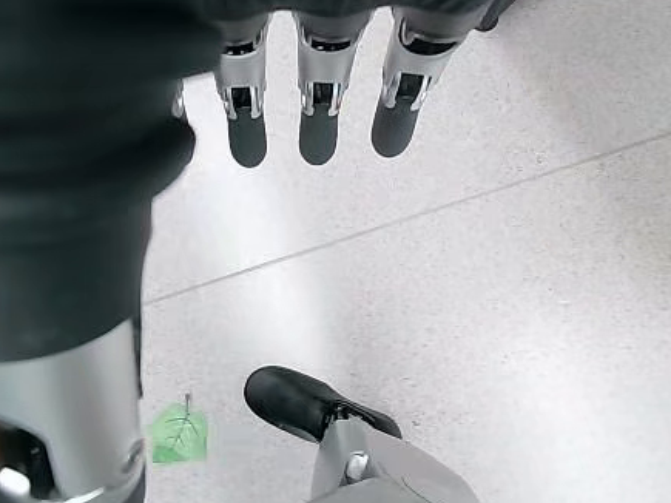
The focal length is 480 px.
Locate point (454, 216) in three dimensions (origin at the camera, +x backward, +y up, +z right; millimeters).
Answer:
(-674, 44, 150)

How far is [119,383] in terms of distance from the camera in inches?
2.75

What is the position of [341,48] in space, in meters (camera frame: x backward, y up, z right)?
(-0.153, 0.061, 0.001)

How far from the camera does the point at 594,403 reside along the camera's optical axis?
62.3cm

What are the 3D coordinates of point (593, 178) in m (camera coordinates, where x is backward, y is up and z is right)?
(-0.703, 0.092, 0.325)

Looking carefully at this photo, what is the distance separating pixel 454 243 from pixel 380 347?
168 mm

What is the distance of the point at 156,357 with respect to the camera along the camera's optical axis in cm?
58.5

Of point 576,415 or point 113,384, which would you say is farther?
point 576,415

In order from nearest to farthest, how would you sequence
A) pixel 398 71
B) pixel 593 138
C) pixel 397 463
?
pixel 398 71
pixel 397 463
pixel 593 138

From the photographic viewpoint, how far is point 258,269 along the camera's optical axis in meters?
0.632

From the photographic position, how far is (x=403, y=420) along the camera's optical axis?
1.960ft

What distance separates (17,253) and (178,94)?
29 millimetres

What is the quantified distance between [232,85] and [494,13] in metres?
0.670

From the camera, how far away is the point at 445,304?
0.641 meters

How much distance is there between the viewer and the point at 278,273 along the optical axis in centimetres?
63.2

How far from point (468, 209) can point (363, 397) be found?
0.280 meters

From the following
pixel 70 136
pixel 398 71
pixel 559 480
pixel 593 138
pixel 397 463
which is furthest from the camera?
pixel 593 138

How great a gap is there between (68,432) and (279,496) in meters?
0.558

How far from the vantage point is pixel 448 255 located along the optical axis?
65.8 centimetres

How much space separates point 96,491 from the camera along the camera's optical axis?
0.074m

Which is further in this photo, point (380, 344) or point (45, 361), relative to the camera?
point (380, 344)

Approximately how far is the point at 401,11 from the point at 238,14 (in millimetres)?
56

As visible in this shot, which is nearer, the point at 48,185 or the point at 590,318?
the point at 48,185
